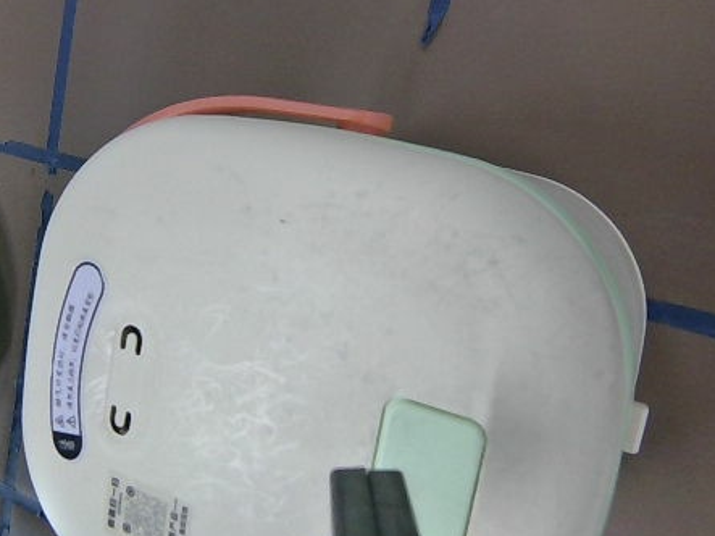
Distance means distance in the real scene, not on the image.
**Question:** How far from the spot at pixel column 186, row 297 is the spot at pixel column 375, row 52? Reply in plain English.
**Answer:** Measured in 3D, the distance from the spot at pixel column 375, row 52 to the spot at pixel column 186, row 297 is 212 mm.

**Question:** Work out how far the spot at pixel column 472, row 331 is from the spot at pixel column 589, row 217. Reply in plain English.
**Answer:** The vector from the spot at pixel column 472, row 331 to the spot at pixel column 589, row 217 has a length of 118 mm.

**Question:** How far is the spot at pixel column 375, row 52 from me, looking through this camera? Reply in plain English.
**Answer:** Measured from the camera, the spot at pixel column 375, row 52 is 374 mm away.

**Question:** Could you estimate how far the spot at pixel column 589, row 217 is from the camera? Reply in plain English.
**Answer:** The depth of the spot at pixel column 589, row 217 is 275 mm.

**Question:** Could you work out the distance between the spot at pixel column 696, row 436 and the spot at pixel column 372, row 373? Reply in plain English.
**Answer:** The estimated distance from the spot at pixel column 372, row 373 to the spot at pixel column 696, row 436 is 206 mm.

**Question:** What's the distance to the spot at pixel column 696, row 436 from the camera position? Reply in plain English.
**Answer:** The spot at pixel column 696, row 436 lies at roughly 330 mm from the camera.

